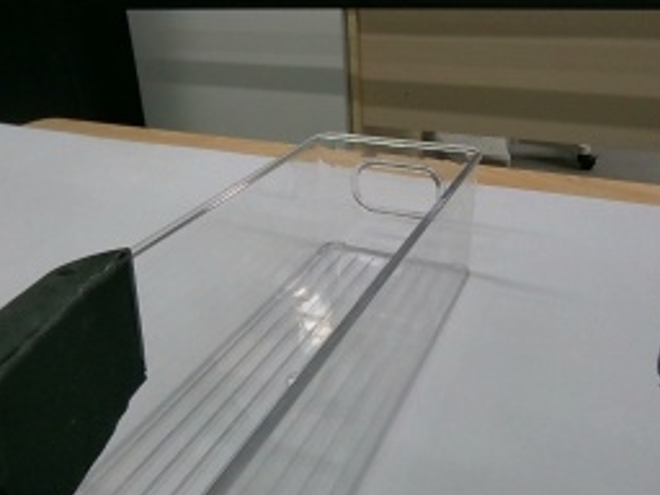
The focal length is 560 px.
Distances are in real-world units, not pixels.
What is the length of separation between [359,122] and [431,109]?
0.215 m

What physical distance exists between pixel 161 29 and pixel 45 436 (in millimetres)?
1899

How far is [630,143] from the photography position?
1332 mm

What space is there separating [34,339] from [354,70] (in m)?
1.567

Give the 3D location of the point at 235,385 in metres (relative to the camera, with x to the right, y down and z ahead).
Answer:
(-0.041, 0.060, 0.249)

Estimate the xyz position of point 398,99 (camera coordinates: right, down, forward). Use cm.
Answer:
(19.2, -41.4, 155.0)

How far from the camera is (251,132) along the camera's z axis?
1.779 meters

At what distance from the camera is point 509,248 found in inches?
13.40

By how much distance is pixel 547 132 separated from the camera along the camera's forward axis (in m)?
1.411

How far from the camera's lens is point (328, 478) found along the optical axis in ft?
0.573

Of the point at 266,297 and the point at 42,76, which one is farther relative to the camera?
the point at 42,76

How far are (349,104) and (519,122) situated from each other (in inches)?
18.55

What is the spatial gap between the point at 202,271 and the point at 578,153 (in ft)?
6.886

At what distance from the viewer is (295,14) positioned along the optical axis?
5.022 ft

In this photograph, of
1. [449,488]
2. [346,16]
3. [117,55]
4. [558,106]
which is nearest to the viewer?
[449,488]

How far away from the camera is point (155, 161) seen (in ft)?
1.738

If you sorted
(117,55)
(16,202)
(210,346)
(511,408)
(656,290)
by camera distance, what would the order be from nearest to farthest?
(511,408), (210,346), (656,290), (16,202), (117,55)

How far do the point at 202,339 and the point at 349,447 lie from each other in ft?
0.339

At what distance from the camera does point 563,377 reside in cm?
23.9

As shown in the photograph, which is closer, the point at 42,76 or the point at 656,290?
the point at 656,290

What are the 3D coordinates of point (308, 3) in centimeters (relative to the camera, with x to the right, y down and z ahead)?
(-4.6, -52.7, 119.9)

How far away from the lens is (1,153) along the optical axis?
578 millimetres

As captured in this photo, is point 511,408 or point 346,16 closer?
point 511,408
